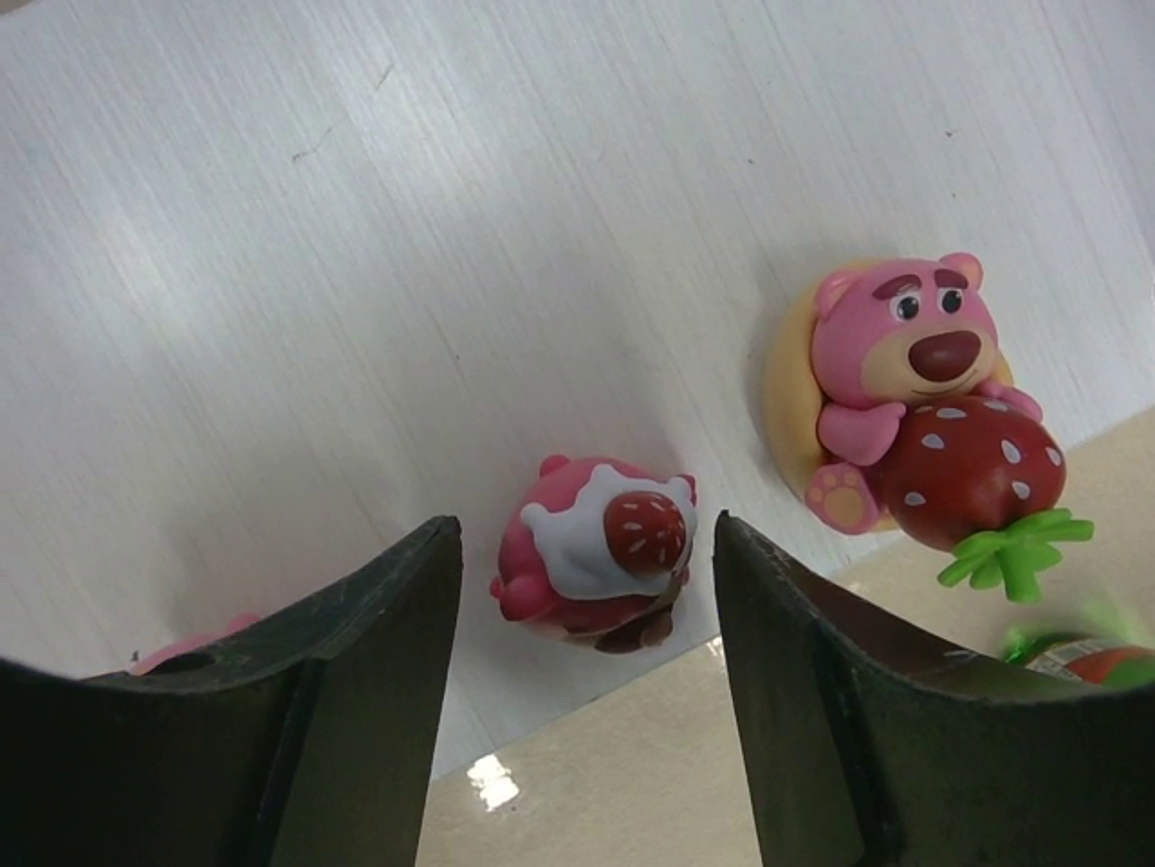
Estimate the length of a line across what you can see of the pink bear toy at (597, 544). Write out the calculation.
Actual size ≈ 3.3 cm
Opposite edges: (574, 642), (617, 461)
Apparent size = √((617 - 574)² + (642 - 461)²) = 186 px
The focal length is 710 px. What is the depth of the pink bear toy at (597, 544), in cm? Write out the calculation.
Distance = focal length × actual size / apparent size = 710 × 3.3 / 186 = 12.6 cm
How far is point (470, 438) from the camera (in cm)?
16.4
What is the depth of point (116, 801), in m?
0.05
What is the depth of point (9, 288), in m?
0.15
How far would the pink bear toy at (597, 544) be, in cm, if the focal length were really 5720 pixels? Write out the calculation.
Distance = focal length × actual size / apparent size = 5720 × 3.3 / 186 = 101.5 cm
